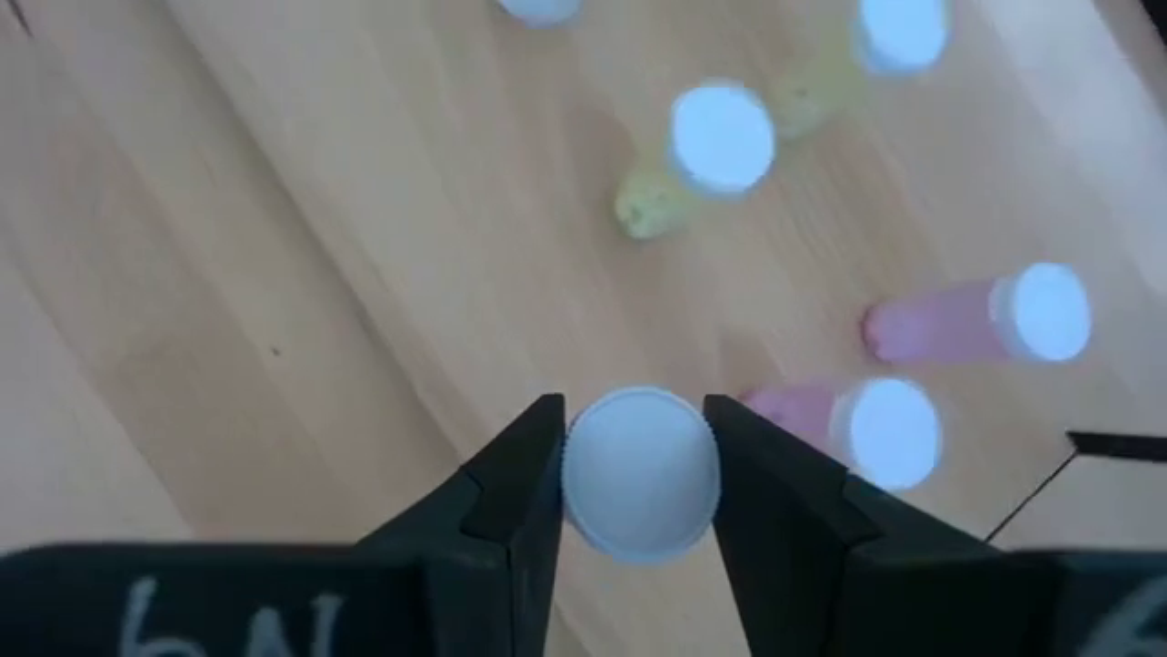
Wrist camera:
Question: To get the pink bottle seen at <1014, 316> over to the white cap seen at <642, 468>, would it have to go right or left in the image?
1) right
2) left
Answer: 2

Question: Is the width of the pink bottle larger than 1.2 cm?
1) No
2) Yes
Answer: 2

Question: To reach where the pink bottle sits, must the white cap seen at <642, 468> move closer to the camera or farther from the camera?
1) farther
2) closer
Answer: 1

